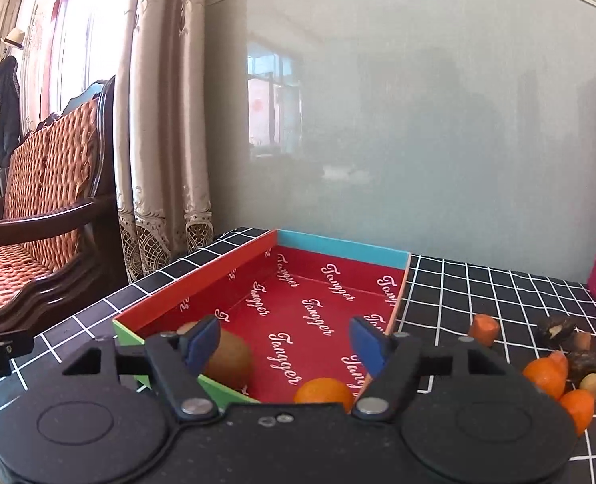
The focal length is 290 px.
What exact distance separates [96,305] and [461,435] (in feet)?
1.19

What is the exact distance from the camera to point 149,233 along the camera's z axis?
0.55 m

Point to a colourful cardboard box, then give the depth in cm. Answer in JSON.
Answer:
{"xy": [333, 295], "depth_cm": 33.3}

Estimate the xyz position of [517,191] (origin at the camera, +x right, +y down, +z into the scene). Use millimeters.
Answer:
(359, -84, 386)

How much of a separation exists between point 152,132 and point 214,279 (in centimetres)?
39.3

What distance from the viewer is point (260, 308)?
0.30 metres

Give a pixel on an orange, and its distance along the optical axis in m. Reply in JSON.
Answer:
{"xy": [324, 393], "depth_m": 0.155}

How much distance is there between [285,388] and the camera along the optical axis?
0.658ft

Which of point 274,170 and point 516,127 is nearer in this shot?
point 516,127

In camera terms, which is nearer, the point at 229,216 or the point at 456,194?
the point at 456,194

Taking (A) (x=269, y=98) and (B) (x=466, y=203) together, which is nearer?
(B) (x=466, y=203)

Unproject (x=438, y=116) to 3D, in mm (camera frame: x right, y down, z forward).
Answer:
(228, -204, 416)

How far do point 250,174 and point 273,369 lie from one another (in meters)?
0.46

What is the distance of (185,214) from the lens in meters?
0.60

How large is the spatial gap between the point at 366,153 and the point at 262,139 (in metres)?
0.21

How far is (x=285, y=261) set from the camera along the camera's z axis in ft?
1.24

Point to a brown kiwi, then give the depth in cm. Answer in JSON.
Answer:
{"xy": [231, 359], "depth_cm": 17.9}

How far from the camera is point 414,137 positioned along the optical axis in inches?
17.51

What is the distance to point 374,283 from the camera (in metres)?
0.33

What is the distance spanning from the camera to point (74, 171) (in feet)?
2.02

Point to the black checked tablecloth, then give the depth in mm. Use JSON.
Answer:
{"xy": [493, 283], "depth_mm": 357}
